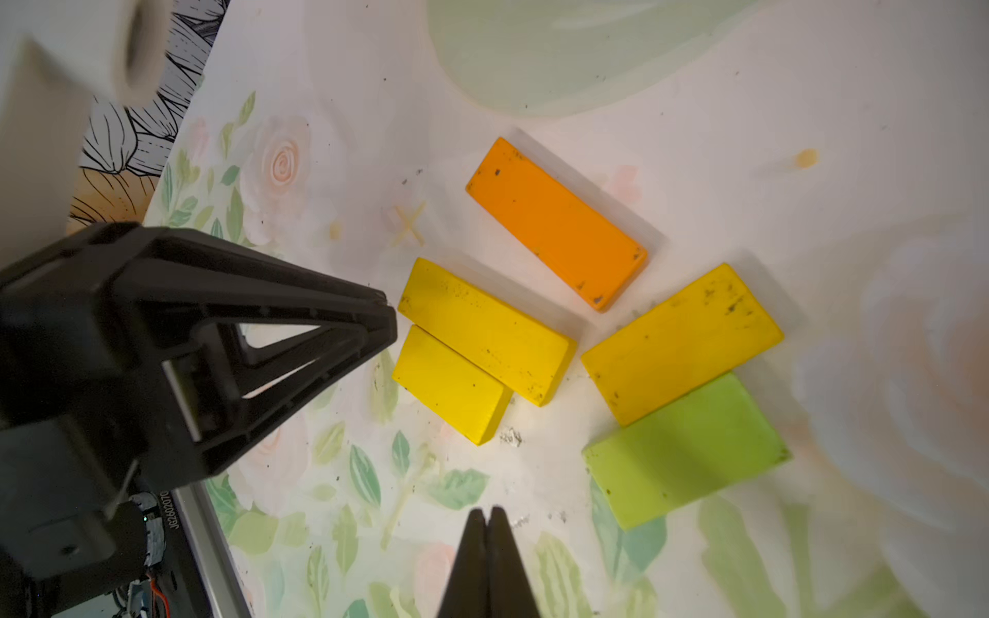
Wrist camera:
Teleop here, how wide is the bright yellow block located at 448,382 so I can set the jaws? (in centimetres) Answer in JSON.
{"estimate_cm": 3.0}

Between the bright yellow block located at 448,382 and the green block located at 705,443, which is further from where the shot was taken? Answer in JSON.
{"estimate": "bright yellow block"}

how long is the green block located at 705,443
(in centimetres) Answer in JSON.
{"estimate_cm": 6.0}

How big is the bright yellow block located at 448,382 along its longest side? (in centimetres) Answer in JSON.
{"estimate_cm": 6.1}

